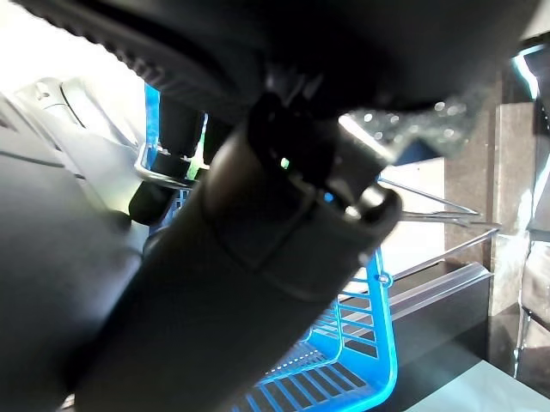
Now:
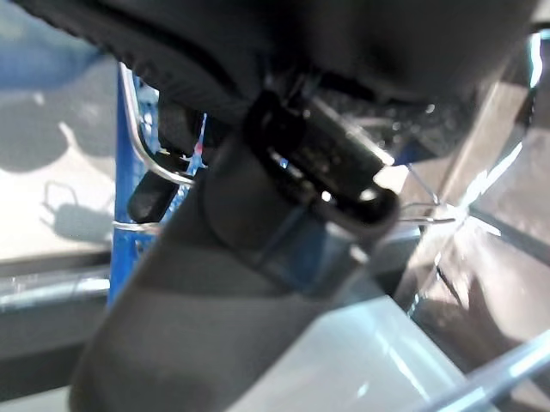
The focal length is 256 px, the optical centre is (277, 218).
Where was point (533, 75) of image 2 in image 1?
[531, 88]
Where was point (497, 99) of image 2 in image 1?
[507, 120]
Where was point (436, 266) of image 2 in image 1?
[522, 307]
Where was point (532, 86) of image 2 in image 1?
[535, 97]
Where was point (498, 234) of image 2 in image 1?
out of view
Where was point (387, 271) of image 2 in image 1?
[470, 328]
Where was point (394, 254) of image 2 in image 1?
[470, 305]
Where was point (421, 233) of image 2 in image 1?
[490, 272]
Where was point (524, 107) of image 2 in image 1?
[537, 119]
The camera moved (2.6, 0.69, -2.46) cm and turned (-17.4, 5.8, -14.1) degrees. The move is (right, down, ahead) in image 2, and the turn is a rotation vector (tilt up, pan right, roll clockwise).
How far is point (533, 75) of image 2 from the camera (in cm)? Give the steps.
Same point in image 1: (531, 88)
Lens distortion: too large to triangulate
Depth by eye ≈ 61.0 cm
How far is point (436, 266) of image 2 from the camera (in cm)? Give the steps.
Same point in image 1: (522, 307)
Lens distortion: small
Corrected for the turn = (522, 307) rotated by (17.4, -5.8, 14.1) degrees = (445, 268)
Disparity in x = 445 − 436 = 9 px, too small to triangulate
Depth by eye ≈ 93.7 cm
